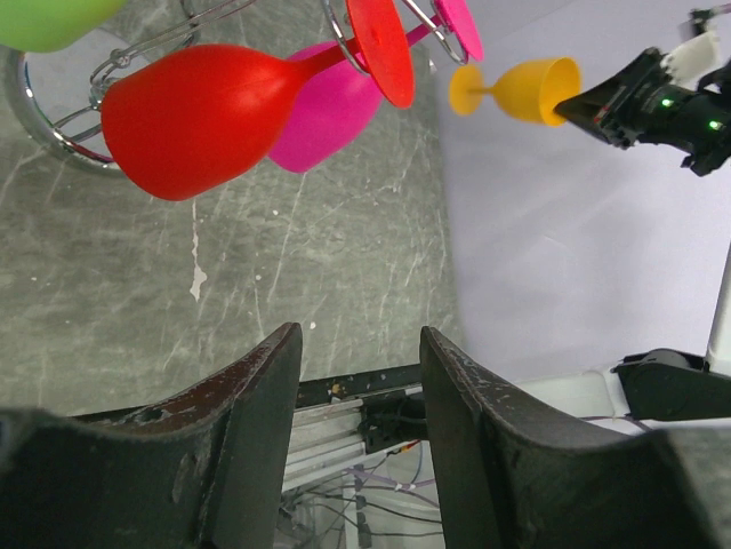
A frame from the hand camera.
Work out whether the spot at (714,228) or the spot at (507,456) is the more distant one. the spot at (714,228)
What's the camera's distance to the spot at (511,527)? 6.4cm
Tell me how far into the scene the spot at (581,333) sits, measured from the camera. 83.2cm
What depth would a depth sensor at the camera report for the spot at (500,303)? 92.9cm
The spot at (661,142) and the spot at (507,456): distance? 56.6cm
In terms of depth, which comes first from the camera: the spot at (23,351) or the spot at (661,142)? the spot at (23,351)
